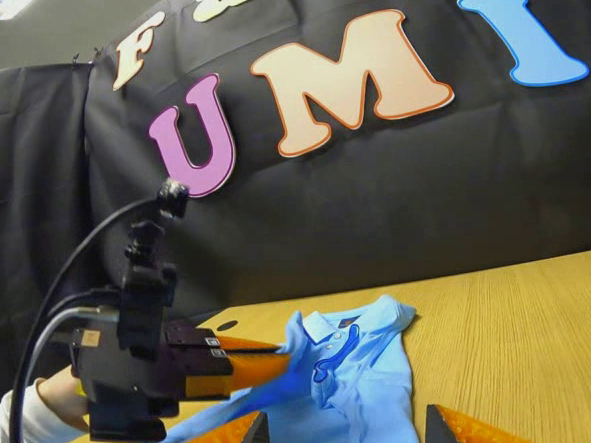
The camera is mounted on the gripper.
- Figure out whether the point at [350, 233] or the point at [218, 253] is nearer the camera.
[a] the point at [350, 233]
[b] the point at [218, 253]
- a
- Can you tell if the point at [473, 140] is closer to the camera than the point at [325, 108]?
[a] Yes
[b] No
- a
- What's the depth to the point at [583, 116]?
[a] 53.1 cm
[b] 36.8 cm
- b
